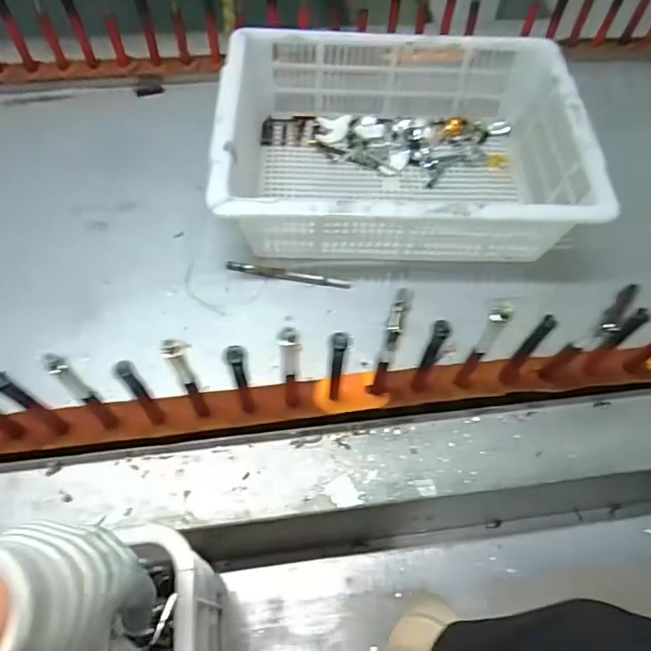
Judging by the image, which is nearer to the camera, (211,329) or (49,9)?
(211,329)

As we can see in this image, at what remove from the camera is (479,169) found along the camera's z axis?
83.3 cm

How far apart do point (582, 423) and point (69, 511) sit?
0.60 metres

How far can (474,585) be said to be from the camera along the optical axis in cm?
72.1

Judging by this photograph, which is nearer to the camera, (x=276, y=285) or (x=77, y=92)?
(x=276, y=285)

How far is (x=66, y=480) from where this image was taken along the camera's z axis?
0.58 metres

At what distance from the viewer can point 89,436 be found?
58.8cm

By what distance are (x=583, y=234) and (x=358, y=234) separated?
0.37 meters

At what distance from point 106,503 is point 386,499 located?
0.31m

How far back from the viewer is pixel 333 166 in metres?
0.84

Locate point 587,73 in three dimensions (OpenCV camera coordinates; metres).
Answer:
(0.509, -0.491, 1.011)

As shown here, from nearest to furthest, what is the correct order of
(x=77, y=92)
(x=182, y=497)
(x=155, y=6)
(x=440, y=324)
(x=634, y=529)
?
1. (x=440, y=324)
2. (x=182, y=497)
3. (x=634, y=529)
4. (x=155, y=6)
5. (x=77, y=92)

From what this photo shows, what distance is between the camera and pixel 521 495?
0.74 metres

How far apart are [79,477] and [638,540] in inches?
30.29

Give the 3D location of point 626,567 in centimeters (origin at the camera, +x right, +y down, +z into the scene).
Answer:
(43.8, 35.3, 75.7)

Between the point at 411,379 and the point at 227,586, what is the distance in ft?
1.24

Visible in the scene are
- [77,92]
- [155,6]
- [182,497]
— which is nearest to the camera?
[182,497]

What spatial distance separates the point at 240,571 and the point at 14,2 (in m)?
0.92

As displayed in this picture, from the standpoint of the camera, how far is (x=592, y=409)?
64.3 centimetres

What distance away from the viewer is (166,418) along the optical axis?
59.2cm

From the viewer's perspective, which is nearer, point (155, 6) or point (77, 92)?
point (155, 6)

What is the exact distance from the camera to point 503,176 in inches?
31.84

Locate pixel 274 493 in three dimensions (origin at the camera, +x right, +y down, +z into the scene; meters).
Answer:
(-0.057, 0.187, 0.576)
